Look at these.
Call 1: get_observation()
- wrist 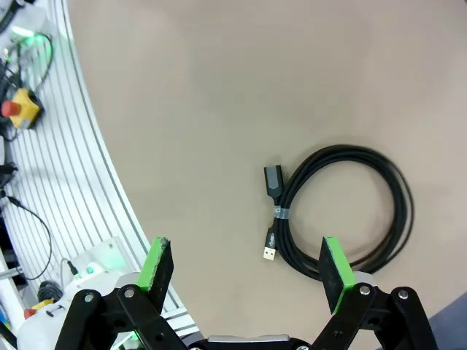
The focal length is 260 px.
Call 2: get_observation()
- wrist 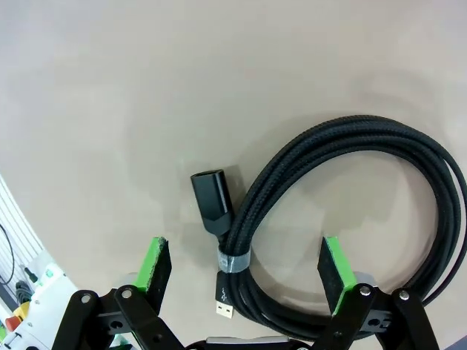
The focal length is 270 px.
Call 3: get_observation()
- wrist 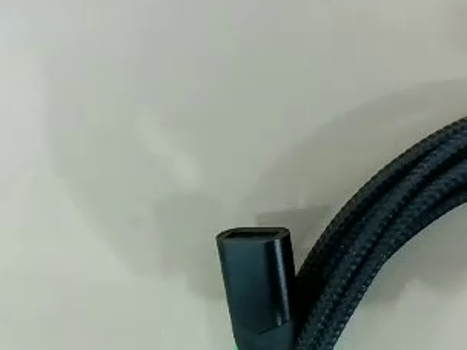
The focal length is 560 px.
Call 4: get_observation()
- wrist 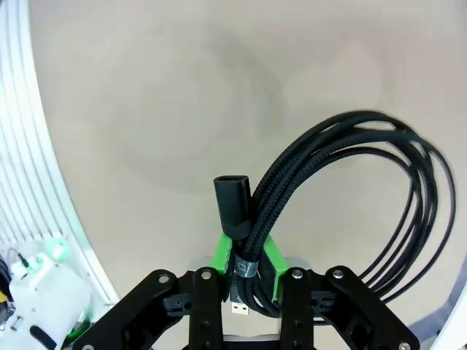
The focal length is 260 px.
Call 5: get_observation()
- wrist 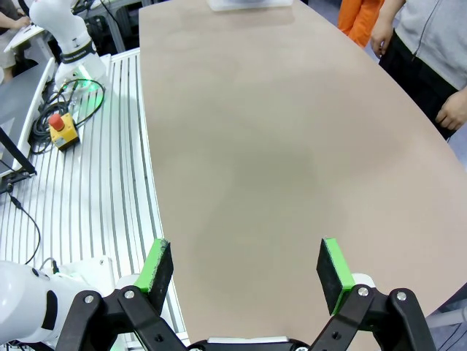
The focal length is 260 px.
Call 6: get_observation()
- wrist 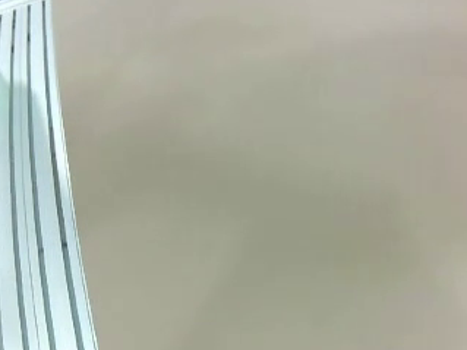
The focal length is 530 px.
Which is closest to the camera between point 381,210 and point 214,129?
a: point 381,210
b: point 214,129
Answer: a
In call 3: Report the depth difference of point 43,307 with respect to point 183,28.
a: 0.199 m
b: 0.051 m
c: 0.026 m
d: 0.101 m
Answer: c
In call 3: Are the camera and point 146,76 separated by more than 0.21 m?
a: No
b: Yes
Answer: a
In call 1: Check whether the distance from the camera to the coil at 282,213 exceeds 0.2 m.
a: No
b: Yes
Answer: b
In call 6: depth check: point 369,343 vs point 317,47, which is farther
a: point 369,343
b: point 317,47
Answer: b
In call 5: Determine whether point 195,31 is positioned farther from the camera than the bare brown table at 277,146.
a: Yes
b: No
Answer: a
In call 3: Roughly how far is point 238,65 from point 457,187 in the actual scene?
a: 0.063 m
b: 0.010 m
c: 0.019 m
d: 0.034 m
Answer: a
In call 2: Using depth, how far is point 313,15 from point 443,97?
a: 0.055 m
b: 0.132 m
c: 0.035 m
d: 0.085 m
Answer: d
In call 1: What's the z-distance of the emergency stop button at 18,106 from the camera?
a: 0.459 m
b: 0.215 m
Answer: a
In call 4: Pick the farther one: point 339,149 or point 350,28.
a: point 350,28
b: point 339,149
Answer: a
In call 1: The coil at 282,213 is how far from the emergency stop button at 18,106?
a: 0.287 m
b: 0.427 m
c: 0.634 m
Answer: c
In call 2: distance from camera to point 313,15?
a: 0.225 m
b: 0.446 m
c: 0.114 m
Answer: c
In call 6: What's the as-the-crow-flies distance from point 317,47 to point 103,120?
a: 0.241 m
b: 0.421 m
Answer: a
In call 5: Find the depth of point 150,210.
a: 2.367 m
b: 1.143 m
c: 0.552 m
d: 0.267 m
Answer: c
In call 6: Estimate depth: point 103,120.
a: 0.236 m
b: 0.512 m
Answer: b
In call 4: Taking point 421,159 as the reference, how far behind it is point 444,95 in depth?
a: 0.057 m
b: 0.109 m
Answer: b
